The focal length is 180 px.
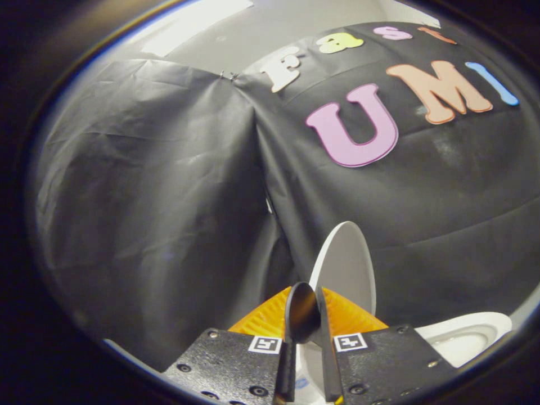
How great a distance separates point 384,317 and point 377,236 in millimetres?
350

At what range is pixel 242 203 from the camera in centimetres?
51.1

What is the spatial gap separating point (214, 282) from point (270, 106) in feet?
2.872

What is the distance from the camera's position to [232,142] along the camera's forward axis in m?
0.622

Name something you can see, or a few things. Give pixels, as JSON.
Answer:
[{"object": "pale grey ceiling", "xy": [260, 34]}, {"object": "toilet lid", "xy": [345, 264]}, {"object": "brighter light panel", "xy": [198, 25]}, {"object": "small clip", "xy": [228, 75]}, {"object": "toilet bowl", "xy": [465, 337]}]

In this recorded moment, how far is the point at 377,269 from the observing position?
450 millimetres

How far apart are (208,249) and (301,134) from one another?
1.869ft

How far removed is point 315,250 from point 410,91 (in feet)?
2.319

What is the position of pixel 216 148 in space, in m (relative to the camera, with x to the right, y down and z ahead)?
(-0.192, -0.207, 0.578)

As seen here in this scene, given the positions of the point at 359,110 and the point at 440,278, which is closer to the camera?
the point at 440,278

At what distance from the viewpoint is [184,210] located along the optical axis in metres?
0.413

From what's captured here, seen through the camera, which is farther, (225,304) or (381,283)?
(381,283)

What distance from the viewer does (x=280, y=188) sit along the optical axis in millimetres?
605

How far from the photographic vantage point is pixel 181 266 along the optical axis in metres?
0.333

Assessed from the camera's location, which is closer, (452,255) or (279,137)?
(452,255)

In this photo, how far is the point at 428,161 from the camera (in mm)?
359

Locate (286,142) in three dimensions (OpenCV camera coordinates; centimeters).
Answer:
(5.5, -27.5, 69.1)

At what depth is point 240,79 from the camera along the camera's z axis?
101.5cm
